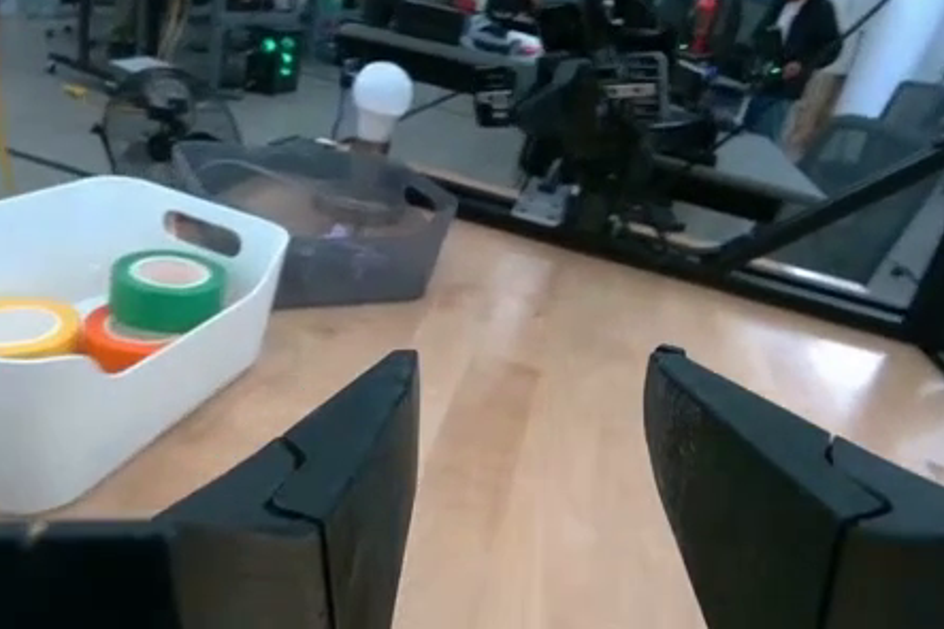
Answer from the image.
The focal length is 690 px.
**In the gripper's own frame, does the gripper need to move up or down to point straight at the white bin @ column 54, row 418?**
down

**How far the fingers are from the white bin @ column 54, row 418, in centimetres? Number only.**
23.2

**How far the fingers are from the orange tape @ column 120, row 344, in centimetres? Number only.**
30.3

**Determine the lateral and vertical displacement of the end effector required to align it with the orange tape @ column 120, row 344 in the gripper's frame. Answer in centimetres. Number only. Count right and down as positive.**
-18.5, 10.8

